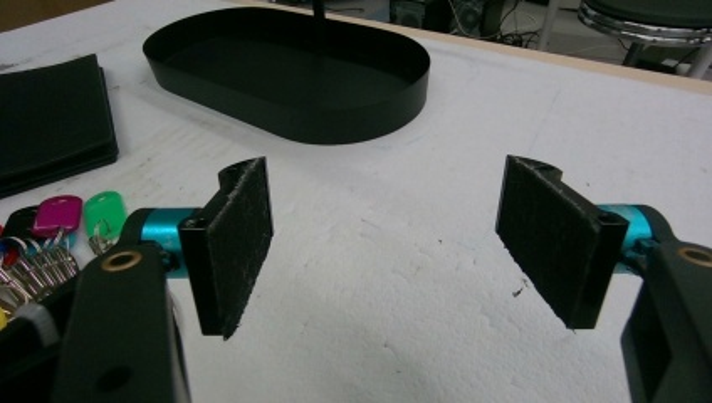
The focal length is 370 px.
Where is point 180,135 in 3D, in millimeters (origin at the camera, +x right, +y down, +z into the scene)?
(-139, -52, 288)

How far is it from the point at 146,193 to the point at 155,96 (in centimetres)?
14.5

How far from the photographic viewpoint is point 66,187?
248 millimetres

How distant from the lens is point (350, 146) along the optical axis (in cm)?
26.6

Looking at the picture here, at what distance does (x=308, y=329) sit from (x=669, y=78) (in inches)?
15.81

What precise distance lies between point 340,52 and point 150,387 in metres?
0.383

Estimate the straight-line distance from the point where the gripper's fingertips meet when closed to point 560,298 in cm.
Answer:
5.1

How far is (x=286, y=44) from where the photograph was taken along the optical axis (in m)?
0.409

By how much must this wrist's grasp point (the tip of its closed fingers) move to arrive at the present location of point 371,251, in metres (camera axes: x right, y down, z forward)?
(0.000, 0.020, 0.084)

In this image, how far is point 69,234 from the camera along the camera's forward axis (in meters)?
0.207

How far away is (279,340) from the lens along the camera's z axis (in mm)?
163

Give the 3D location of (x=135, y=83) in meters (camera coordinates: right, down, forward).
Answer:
(-0.220, -0.117, 0.361)

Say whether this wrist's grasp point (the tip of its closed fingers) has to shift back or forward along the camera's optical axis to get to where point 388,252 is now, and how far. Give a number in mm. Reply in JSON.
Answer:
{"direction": "forward", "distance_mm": 83}

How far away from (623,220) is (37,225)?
26.7 centimetres

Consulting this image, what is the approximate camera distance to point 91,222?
0.707 ft

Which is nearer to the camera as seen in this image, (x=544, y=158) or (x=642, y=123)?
(x=544, y=158)

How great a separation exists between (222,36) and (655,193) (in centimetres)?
44.7

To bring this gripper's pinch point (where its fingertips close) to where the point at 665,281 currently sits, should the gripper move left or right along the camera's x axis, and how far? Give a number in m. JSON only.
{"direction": "right", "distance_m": 0.043}

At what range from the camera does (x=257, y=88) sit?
1.114ft

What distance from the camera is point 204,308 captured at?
0.254ft

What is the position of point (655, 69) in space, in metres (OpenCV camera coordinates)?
(1.340, -0.587, 1.619)

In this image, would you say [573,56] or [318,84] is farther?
[573,56]

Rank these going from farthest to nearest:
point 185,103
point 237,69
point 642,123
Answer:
point 237,69 > point 185,103 > point 642,123

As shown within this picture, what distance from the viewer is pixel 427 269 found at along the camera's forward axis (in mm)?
187

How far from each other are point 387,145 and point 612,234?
20.4cm

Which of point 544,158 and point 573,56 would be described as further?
point 573,56

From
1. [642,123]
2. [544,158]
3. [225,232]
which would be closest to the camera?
[225,232]
